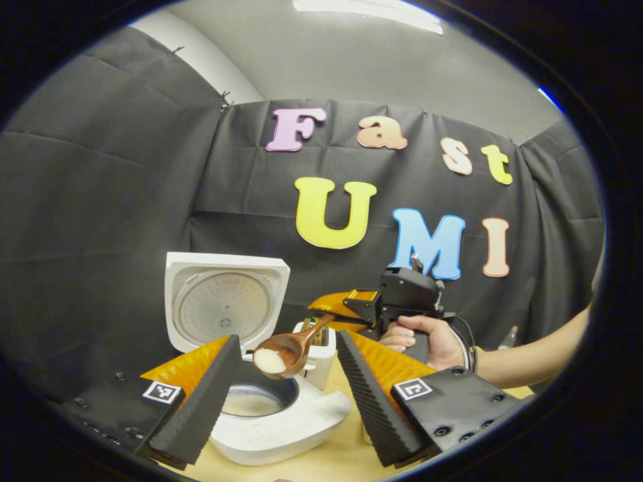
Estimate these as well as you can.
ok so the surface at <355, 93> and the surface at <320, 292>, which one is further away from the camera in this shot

The surface at <355, 93>.

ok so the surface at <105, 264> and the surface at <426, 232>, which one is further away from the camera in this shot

The surface at <426, 232>.

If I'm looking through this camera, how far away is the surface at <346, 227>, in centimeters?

90 cm.

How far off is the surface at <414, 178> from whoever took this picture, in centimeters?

90 cm.

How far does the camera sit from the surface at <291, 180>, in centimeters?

94 cm.

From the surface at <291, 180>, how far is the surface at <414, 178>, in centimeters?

58 cm.

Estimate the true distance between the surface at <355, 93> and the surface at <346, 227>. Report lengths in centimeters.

248 cm.

